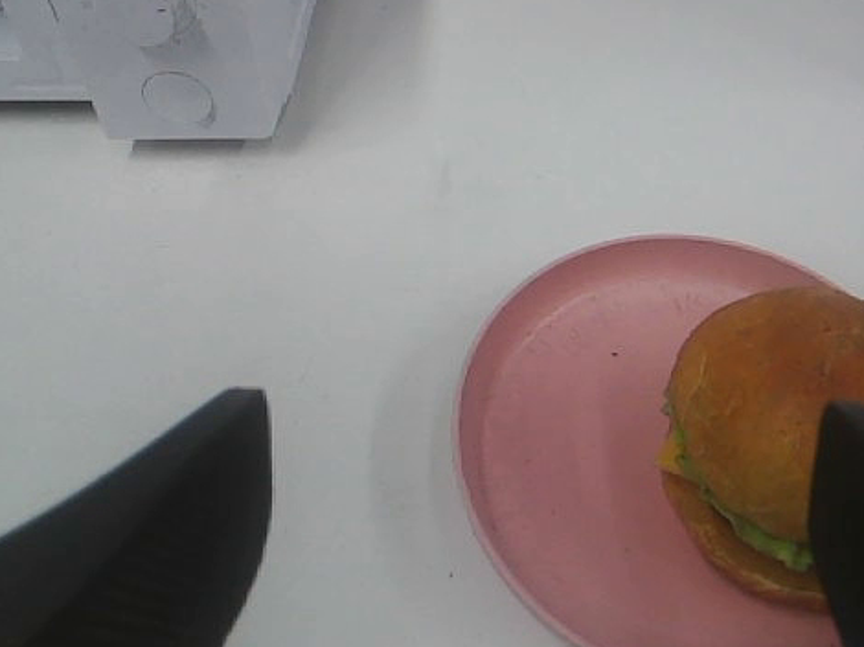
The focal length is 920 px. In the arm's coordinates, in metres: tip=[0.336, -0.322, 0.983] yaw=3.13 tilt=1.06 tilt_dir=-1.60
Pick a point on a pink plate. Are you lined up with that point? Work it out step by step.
Pink plate: pixel (552, 456)
Spot straight below the gripper: below the picture
Error right in the picture ≈ 0.014 m
Error up in the picture ≈ 0.119 m
Picture right, in the arm's axes = (cos(yaw), sin(yaw)) = (cos(3.13), sin(3.13)) = (-1.000, 0.012)
Picture up, in the arm's axes = (-sin(yaw), cos(yaw)) = (-0.012, -1.000)
Move = error right × picture right + error up × picture up = 0.014 × (-1.000, 0.012) + 0.119 × (-0.012, -1.000) = (-0.015, -0.119) m
New position = tip + move = (0.336, -0.322) + (-0.015, -0.119) = (0.321, -0.441) m
Distance to move = √((-0.015)² + (-0.119)²) = 0.120 m
Lined up (within 0.02 m)? 0.120 ≥ 0.02, so no
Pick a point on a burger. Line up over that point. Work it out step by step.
Burger: pixel (791, 421)
Spot straight below the gripper: below the picture
Error right in the picture ≈ 0.085 m
Error up in the picture ≈ 0.086 m
Picture right, in the arm's axes = (cos(yaw), sin(yaw)) = (cos(3.13), sin(3.13)) = (-1.000, 0.012)
Picture up, in the arm's axes = (-sin(yaw), cos(yaw)) = (-0.012, -1.000)
Move = error right × picture right + error up × picture up = 0.085 × (-1.000, 0.012) + 0.086 × (-0.012, -1.000) = (-0.086, -0.085) m
New position = tip + move = (0.336, -0.322) + (-0.086, -0.085) = (0.250, -0.407) m
Distance to move = √((-0.086)² + (-0.085)²) = 0.121 m
Lined up before the move (within 0.02 m)? 0.121 ≥ 0.02, so no
